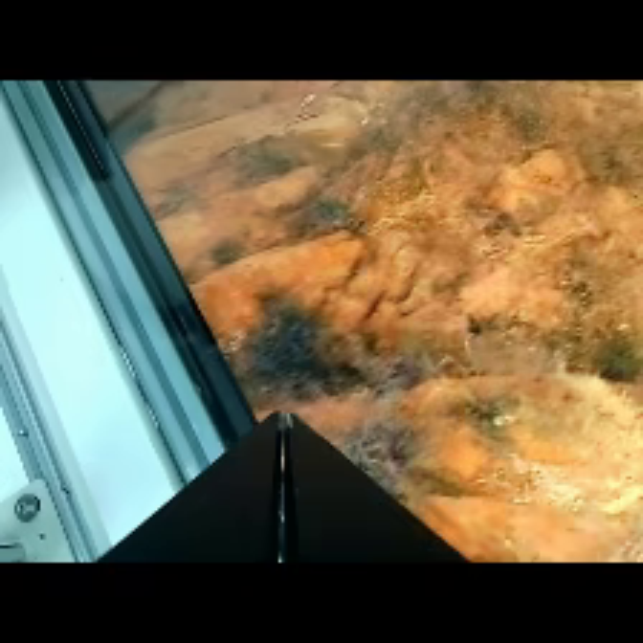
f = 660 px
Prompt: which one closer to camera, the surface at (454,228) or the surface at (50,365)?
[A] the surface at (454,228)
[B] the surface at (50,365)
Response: A

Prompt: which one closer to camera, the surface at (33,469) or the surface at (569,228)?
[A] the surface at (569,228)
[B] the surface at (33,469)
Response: A

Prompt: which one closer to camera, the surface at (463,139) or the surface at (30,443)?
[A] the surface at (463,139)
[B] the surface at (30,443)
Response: A

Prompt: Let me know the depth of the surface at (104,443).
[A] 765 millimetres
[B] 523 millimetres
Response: B

